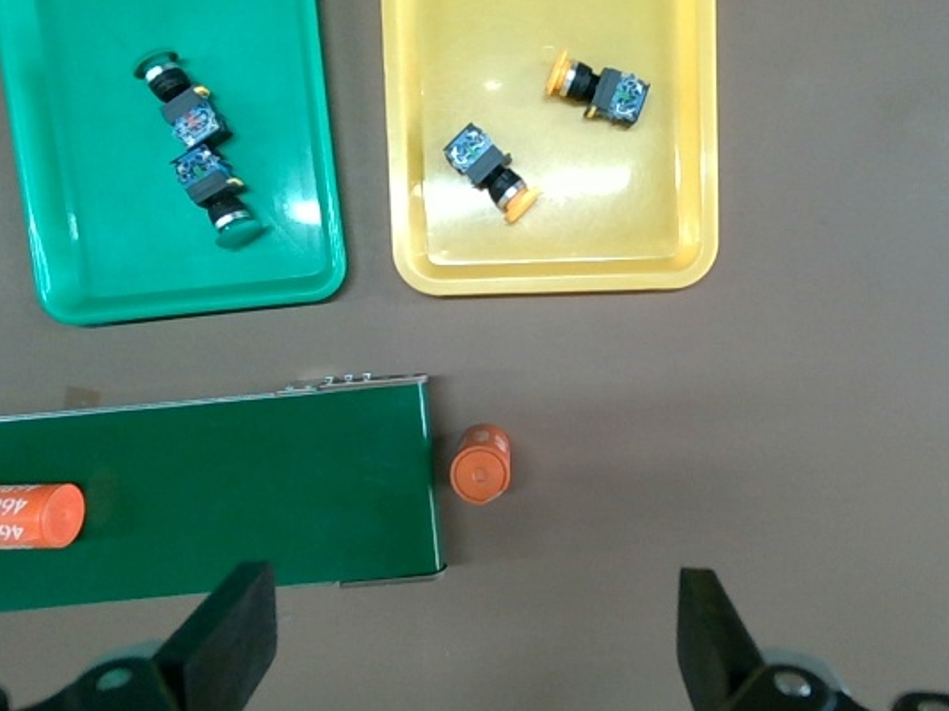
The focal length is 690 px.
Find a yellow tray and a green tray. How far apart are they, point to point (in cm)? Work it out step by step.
Yellow tray: at (560, 251), depth ~ 58.5 cm
Green tray: at (63, 260), depth ~ 56.9 cm
Difference in the image plane ~ 41.6 cm
Depth difference = 58.5 - 56.9 = 1.6 cm
Total distance = sqrt(difference in the image plane**2 + depth difference**2) = sqrt(41.6**2 + 1.6**2) = 41.6 cm
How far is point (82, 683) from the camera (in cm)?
10.3
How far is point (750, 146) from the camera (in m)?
0.581
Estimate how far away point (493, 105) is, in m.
0.574
